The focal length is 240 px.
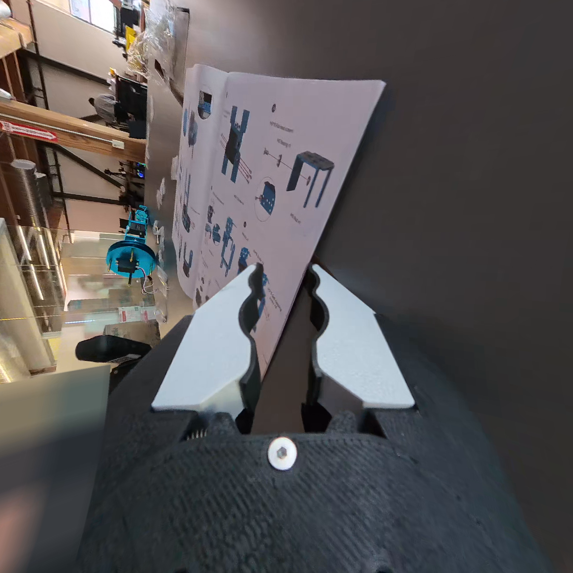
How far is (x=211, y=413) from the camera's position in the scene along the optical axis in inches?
2.52

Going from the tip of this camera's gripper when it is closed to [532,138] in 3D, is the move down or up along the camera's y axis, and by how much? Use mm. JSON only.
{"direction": "up", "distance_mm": 27}

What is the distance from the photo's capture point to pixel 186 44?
355mm

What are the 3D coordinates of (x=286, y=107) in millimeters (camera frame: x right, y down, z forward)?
(0, -117, 156)

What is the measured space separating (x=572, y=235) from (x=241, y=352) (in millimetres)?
95

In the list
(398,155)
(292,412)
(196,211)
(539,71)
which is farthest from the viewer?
(196,211)

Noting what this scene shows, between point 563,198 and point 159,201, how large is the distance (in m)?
0.72

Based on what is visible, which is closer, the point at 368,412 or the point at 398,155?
the point at 368,412

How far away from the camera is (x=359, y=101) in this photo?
0.366ft

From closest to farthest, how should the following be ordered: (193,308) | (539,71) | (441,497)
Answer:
1. (441,497)
2. (539,71)
3. (193,308)

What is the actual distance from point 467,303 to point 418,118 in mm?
70

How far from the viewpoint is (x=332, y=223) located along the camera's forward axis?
129 mm

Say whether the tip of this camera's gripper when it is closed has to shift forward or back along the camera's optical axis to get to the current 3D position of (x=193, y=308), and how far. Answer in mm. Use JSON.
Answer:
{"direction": "forward", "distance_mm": 225}

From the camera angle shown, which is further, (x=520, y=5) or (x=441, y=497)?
(x=520, y=5)

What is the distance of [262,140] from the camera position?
183 millimetres

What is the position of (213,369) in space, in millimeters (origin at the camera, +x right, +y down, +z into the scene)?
(-22, 25, 73)

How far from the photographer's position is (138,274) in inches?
27.96

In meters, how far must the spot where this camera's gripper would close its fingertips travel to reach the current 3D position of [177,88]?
0.46

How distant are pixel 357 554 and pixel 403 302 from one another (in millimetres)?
78

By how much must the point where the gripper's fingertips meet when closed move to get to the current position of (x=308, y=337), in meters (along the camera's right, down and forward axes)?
(0.015, 0.044, -0.005)

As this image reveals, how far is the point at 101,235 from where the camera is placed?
3829 millimetres

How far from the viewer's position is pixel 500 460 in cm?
7.4

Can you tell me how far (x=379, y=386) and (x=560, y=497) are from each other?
5.5cm

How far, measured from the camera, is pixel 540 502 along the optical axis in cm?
6.7

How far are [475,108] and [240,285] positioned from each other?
0.10 meters

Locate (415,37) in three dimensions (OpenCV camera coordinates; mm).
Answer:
(48, -93, 90)

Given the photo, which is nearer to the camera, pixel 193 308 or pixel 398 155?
pixel 398 155
